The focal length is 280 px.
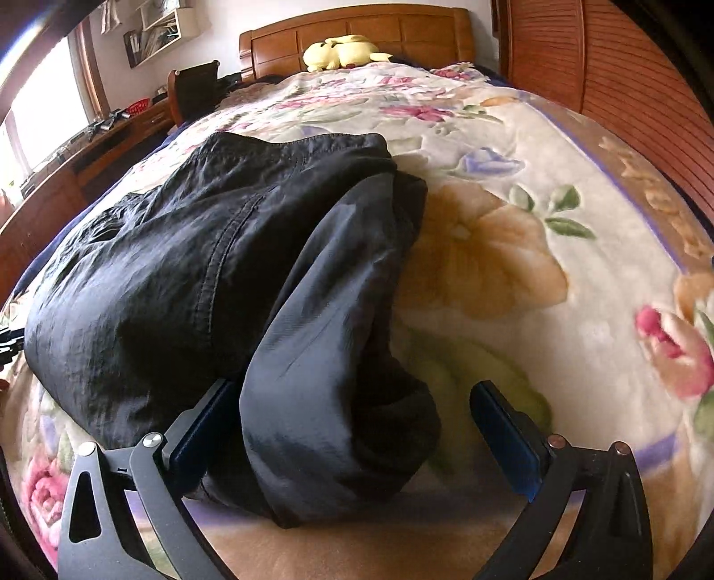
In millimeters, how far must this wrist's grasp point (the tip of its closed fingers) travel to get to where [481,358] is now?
67

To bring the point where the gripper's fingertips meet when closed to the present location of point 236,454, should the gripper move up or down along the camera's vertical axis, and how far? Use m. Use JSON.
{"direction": "down", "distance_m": 0.024}

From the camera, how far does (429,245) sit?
18.8 centimetres

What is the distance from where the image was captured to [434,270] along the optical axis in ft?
0.575

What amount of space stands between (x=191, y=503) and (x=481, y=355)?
177mm

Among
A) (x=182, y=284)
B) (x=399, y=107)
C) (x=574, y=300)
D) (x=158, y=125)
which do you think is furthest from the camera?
(x=158, y=125)

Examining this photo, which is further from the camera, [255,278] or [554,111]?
[554,111]

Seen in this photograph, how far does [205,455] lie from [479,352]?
0.455ft

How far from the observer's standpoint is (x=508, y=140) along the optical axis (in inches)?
13.33

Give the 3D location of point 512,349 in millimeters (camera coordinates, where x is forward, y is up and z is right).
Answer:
(141, -25, 89)

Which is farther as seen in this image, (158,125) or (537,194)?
(158,125)

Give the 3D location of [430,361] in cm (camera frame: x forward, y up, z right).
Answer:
(14.2, -2.9, 3.8)

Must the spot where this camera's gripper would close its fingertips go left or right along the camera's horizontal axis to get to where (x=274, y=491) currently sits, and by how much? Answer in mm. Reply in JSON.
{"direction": "left", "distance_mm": 30}

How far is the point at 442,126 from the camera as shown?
16.04 inches

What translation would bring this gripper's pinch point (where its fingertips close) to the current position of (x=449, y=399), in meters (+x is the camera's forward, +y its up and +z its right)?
(-0.002, -0.010, 0.044)

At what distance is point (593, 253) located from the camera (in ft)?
0.596

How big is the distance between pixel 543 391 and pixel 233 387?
0.508ft

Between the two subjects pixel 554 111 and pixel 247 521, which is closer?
pixel 247 521

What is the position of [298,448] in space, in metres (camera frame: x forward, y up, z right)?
(0.075, -0.043, -0.018)

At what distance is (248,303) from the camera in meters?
0.124

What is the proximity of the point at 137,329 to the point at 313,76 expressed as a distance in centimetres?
148.2

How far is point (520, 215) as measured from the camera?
0.212m

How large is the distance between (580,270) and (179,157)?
2.883 ft

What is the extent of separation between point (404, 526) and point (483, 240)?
19.2 cm

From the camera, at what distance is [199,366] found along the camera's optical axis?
11.5 centimetres

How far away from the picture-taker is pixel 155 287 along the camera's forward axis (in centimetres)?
11.7

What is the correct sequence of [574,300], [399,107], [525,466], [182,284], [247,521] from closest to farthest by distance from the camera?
[525,466]
[247,521]
[182,284]
[574,300]
[399,107]
